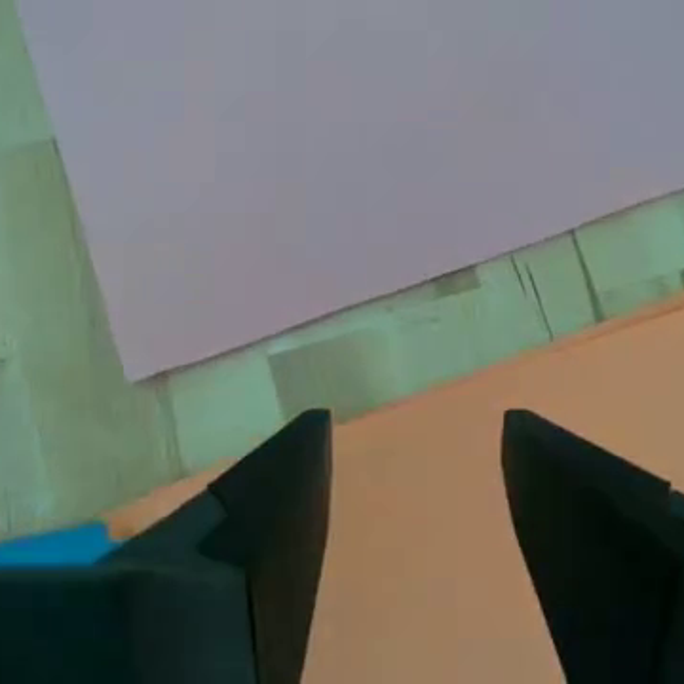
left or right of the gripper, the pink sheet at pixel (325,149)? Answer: Left.
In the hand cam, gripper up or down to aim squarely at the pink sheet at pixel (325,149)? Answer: Up.
